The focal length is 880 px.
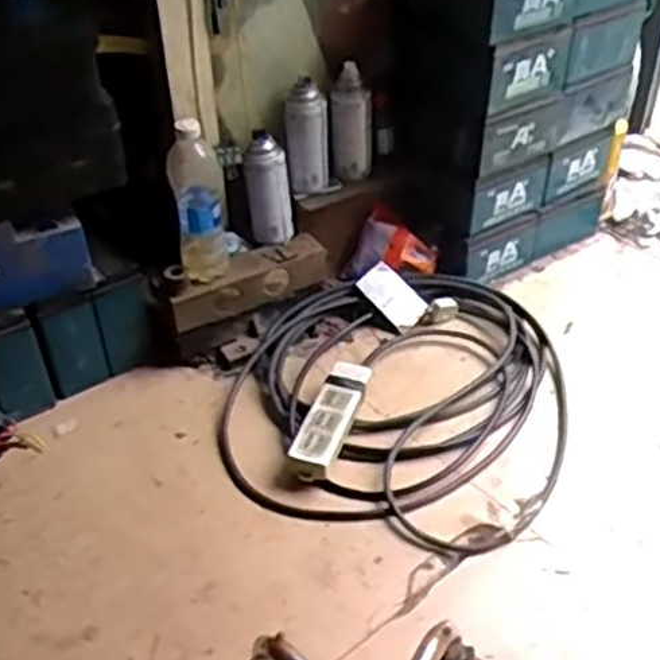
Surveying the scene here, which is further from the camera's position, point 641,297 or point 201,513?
point 641,297

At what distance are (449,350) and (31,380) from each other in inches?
23.31

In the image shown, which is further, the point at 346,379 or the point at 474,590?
the point at 346,379

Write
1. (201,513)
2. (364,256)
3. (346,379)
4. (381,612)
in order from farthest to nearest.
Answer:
(364,256) > (346,379) > (201,513) > (381,612)

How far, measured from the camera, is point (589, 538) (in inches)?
41.00

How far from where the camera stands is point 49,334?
1.164 m

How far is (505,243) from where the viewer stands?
4.670 feet

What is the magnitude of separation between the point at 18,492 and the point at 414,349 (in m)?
0.584

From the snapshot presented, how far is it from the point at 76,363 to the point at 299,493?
367 millimetres

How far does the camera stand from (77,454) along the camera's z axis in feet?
3.797

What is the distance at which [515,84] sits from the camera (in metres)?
1.272

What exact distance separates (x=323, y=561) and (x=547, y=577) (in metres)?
0.258

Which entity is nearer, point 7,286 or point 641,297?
point 7,286

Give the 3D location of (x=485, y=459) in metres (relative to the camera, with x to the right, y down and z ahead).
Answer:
(0.201, 0.169, 1.133)

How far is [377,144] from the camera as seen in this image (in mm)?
1393

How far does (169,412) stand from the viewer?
3.966 feet

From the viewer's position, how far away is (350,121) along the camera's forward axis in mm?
1321

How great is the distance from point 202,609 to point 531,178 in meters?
0.824

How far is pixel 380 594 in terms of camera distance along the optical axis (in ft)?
3.231

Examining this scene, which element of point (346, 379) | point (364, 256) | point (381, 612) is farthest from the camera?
point (364, 256)

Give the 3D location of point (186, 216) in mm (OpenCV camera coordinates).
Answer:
(-195, -153, 1204)

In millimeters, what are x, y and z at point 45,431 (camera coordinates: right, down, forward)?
(-390, 140, 1190)

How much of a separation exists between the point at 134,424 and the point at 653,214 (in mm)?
995
